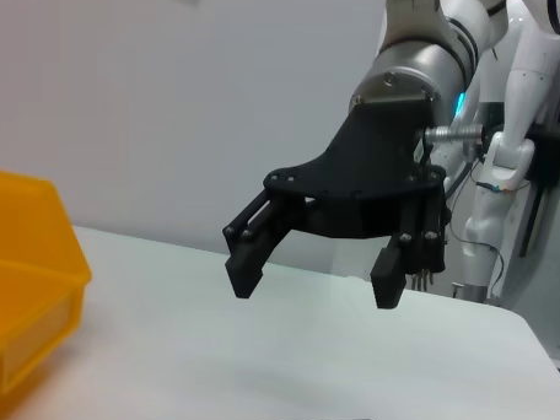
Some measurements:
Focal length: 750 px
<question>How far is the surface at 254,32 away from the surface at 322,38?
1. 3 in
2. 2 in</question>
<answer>1. 3 in</answer>
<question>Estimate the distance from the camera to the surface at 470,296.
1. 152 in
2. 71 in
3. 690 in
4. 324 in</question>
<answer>2. 71 in</answer>
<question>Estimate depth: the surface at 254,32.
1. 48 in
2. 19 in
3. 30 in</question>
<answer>3. 30 in</answer>
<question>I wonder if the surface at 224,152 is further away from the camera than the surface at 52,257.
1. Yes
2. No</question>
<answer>1. Yes</answer>
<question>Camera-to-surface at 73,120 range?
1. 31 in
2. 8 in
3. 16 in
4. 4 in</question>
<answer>1. 31 in</answer>
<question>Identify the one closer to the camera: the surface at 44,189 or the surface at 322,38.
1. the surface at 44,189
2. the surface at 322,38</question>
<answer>1. the surface at 44,189</answer>
